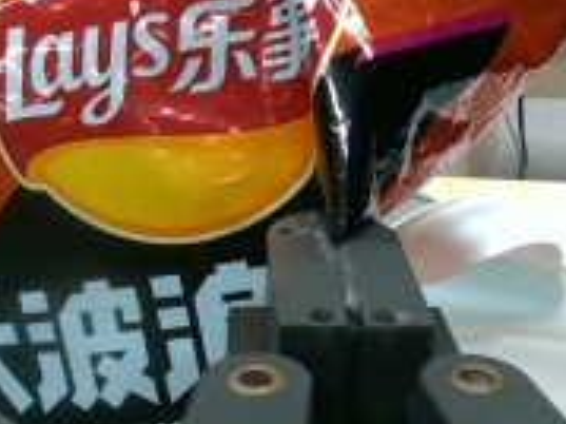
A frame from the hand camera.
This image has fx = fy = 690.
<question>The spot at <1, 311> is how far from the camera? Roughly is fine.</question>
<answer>13 cm</answer>
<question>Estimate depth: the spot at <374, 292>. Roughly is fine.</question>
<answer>9 cm</answer>
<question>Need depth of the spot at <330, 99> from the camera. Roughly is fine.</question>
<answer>10 cm</answer>
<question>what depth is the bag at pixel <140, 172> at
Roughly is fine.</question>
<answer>11 cm</answer>
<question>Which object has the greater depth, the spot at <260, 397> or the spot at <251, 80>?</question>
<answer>the spot at <251, 80></answer>
